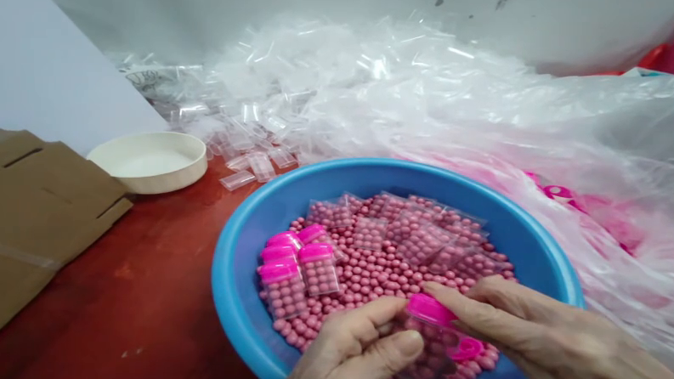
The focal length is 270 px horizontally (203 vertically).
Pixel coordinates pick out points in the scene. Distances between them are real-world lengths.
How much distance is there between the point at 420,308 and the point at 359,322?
0.130 ft

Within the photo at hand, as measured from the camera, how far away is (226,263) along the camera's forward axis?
240 mm

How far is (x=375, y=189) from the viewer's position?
0.39 meters

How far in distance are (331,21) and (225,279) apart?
69.5 centimetres

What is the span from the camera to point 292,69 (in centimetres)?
53.9

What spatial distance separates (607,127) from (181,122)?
69.7cm

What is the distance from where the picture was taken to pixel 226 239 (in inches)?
10.11

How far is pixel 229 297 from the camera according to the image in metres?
0.22

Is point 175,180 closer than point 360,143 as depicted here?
No

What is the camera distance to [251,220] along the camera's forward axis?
293mm

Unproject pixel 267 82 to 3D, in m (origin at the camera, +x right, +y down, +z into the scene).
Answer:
(-0.145, -0.293, 0.551)

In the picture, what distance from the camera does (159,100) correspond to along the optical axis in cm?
61.1

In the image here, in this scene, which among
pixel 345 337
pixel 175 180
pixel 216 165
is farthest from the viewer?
pixel 216 165

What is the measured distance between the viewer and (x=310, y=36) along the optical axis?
566mm

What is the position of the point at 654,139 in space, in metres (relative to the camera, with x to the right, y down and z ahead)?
(0.358, -0.075, 0.314)

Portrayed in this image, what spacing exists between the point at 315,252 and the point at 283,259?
37mm

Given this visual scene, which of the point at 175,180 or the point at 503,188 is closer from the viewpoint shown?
the point at 503,188

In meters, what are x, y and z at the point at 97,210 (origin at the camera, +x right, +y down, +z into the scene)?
(-0.325, 0.038, 0.353)

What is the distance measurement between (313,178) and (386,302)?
211mm

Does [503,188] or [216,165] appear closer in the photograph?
[503,188]

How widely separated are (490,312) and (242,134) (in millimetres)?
521

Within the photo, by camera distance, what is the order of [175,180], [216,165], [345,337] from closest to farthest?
1. [345,337]
2. [175,180]
3. [216,165]

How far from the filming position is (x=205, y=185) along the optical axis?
1.531 feet
